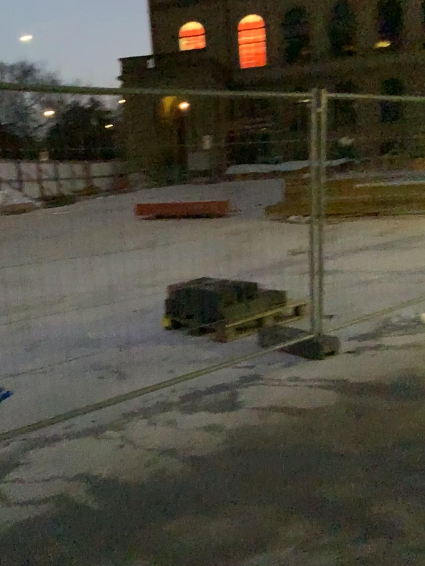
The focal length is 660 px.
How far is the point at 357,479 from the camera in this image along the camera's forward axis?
3103 mm

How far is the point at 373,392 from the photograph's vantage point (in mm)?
4217

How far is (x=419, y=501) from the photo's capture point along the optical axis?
2890mm

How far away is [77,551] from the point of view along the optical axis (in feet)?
8.53

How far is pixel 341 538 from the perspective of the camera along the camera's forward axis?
2621mm

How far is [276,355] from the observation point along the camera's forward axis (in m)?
4.75

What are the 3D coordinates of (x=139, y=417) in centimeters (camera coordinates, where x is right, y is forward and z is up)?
(-43, 389, -80)

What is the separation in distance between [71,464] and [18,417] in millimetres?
718

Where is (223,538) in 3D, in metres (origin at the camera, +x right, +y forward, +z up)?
(0.05, 2.64, -1.04)

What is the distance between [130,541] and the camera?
265 centimetres

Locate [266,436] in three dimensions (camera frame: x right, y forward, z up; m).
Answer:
(0.30, 3.62, -0.85)

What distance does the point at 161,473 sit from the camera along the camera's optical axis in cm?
322

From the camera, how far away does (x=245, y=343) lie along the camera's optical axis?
4567 millimetres
